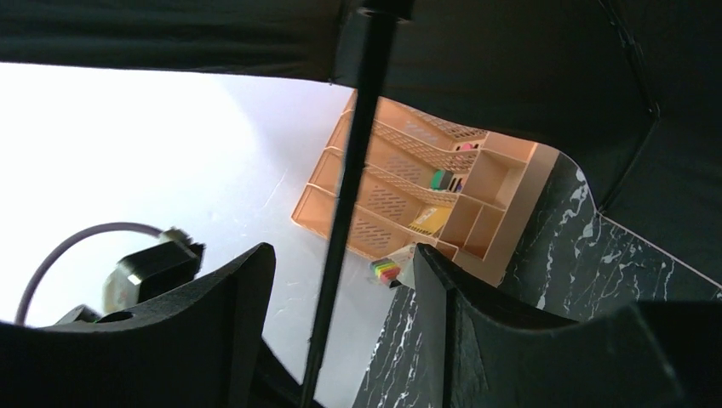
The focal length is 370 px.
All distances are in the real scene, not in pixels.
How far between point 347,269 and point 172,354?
0.768 m

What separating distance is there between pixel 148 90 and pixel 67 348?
0.800 metres

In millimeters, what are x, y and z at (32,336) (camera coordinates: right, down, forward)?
(-37, 15, 41)

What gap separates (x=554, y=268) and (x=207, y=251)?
0.613 meters

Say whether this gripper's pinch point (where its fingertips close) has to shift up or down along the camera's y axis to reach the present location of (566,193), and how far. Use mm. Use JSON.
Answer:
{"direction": "up", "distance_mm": 38}

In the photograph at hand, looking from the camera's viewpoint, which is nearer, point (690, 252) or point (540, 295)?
point (690, 252)

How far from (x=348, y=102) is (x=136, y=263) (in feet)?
2.200

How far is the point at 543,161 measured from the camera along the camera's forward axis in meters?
0.551

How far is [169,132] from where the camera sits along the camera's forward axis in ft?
2.351

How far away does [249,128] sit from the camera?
764 mm

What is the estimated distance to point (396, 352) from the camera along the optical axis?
0.708 meters

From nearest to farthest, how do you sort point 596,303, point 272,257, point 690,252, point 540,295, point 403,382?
1. point 272,257
2. point 690,252
3. point 596,303
4. point 540,295
5. point 403,382

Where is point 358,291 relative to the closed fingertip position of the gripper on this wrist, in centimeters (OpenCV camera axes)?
(0.2, 17.0, 68.3)

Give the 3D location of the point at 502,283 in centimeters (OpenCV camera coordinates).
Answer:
(20.7, 11.1, 53.9)

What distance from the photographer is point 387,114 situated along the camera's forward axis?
77.2 cm

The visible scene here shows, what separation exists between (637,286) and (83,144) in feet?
2.854

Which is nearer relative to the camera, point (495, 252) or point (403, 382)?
point (495, 252)

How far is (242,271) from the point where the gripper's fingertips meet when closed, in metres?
0.049

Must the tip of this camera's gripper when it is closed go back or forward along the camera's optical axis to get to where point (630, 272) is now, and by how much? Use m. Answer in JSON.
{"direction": "forward", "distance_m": 0.233}

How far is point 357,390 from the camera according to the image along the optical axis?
800mm

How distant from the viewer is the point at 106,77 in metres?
0.685

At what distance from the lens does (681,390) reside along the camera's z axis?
1.24 inches

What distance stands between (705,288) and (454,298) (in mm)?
365

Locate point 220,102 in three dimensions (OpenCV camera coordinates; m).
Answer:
(-0.286, -0.215, 0.748)

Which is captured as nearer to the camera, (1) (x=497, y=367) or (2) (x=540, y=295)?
(1) (x=497, y=367)

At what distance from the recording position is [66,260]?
2.167ft

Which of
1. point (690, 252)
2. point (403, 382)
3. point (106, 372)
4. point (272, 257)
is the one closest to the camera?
point (106, 372)
